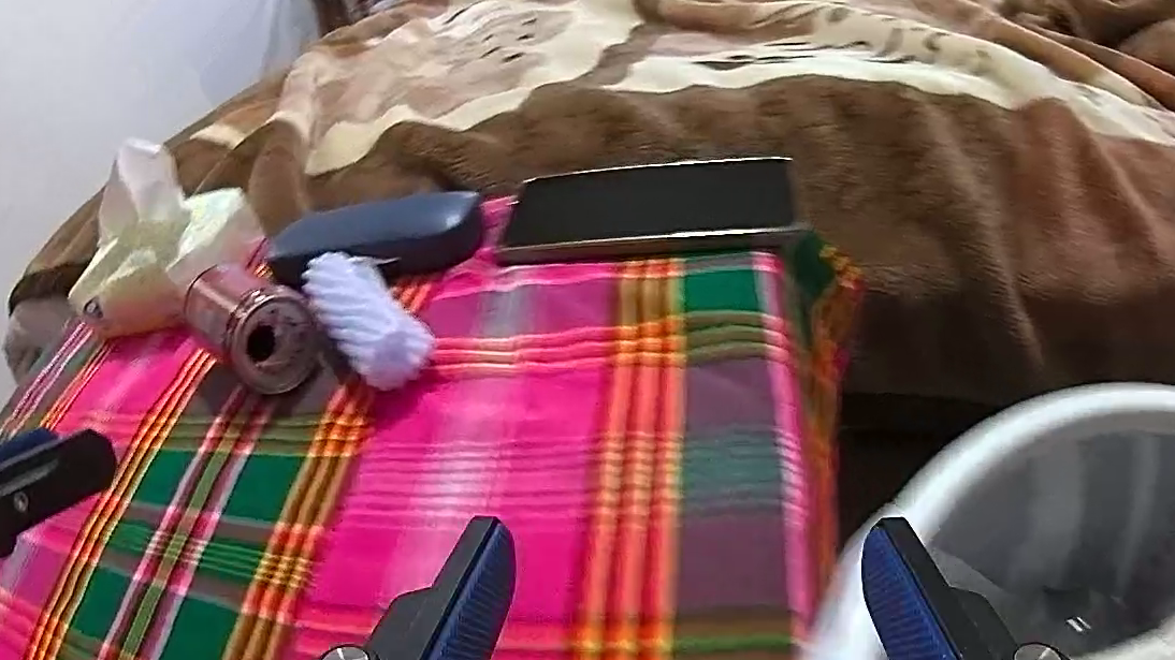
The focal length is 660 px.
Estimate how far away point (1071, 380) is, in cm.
49.5
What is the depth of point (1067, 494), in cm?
22.2
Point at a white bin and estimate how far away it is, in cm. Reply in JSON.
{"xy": [1172, 499], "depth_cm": 21.6}
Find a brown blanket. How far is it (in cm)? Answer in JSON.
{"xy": [1071, 175], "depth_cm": 47.3}
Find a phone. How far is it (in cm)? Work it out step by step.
Position in the image: (707, 204)
Endpoints: (508, 219), (794, 199)
Size in pixels = √((794 - 508)² + (219 - 199)²) = 287 px
Physical size ≈ 15.1 cm
Depth = focal length · physical size / size in pixels = 660 · 15.1 / 287 = 34.7 cm
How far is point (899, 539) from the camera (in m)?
0.104
